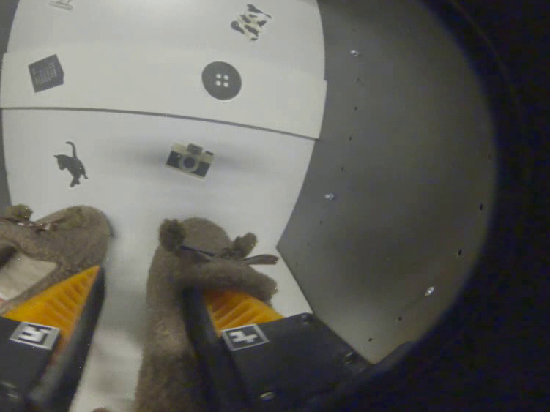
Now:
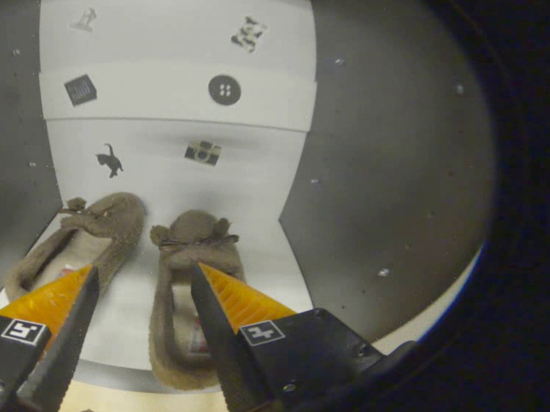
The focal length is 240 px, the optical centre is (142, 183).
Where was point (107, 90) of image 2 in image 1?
[77, 74]
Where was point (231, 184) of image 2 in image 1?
[223, 198]
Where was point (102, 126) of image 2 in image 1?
[67, 119]
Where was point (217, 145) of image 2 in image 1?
[209, 151]
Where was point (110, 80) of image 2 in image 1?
[84, 64]
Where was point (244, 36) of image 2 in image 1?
[245, 23]
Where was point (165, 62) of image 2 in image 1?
[152, 44]
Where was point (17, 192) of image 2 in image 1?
out of view
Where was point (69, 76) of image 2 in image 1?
[36, 57]
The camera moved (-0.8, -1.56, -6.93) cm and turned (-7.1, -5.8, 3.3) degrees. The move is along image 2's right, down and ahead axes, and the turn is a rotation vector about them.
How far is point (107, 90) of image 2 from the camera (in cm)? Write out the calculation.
Same point in image 1: (77, 74)
Lens distortion: too large to triangulate
Depth ≈ 26.5 cm
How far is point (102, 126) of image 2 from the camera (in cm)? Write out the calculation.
Same point in image 1: (67, 119)
Lens distortion: too large to triangulate
Depth ≈ 29.3 cm
